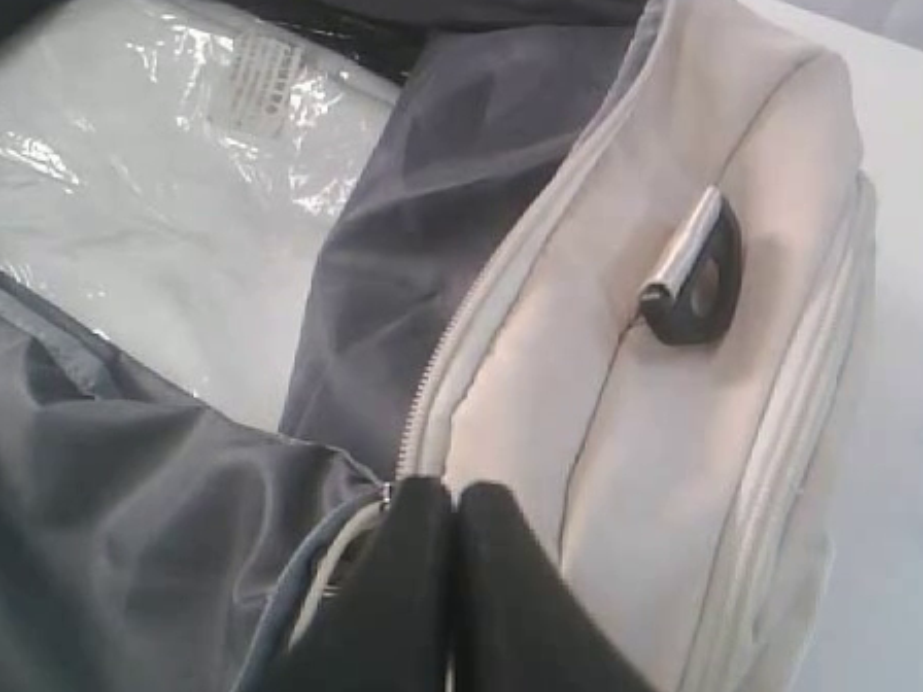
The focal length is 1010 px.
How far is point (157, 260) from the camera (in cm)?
43.9
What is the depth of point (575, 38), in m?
0.364
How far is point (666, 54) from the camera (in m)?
0.307
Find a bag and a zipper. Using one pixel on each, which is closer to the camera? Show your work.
Bag: at (258, 182), depth ≈ 46.0 cm
Zipper: at (821, 342), depth ≈ 26.2 cm
Comparison: 26.2 < 46.0
Answer: zipper
